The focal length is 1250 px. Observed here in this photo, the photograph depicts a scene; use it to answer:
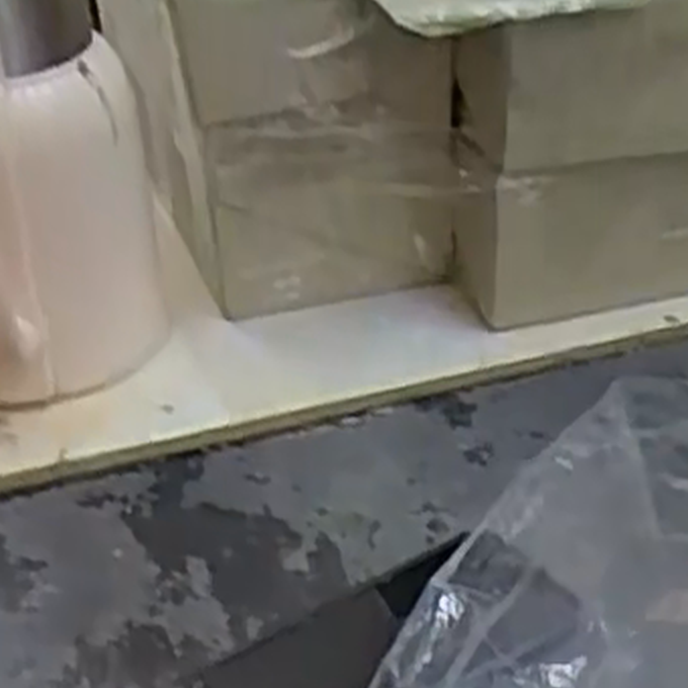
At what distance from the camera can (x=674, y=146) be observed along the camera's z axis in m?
0.709

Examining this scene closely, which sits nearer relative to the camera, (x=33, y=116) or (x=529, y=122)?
(x=33, y=116)

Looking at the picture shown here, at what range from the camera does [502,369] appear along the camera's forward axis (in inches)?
28.23

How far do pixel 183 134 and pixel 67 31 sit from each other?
0.260ft

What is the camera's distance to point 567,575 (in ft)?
1.145

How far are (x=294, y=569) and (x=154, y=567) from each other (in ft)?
0.218

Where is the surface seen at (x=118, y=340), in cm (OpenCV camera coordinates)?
(-11.8, 0.0, 67.9)

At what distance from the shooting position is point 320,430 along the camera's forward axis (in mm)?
693

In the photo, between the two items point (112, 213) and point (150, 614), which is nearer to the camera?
point (150, 614)

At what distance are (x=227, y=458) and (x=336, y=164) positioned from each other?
0.177m

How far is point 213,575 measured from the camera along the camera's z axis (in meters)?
0.594

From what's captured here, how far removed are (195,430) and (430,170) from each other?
0.635ft

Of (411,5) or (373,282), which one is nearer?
(411,5)

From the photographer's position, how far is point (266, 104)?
69.7 centimetres

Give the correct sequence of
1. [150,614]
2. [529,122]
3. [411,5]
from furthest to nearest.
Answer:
[529,122], [411,5], [150,614]

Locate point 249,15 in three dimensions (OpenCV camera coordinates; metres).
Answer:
(-0.050, -0.179, 0.724)

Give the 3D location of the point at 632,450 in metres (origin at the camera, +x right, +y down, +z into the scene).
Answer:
(0.077, 0.028, 0.329)

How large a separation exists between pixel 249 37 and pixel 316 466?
9.35 inches

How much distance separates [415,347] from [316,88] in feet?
0.504

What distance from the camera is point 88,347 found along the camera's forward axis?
683 mm

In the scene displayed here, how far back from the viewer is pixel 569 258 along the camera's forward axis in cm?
75.0

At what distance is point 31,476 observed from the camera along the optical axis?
654 millimetres

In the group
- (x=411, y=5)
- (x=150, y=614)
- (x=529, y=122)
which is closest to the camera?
(x=150, y=614)
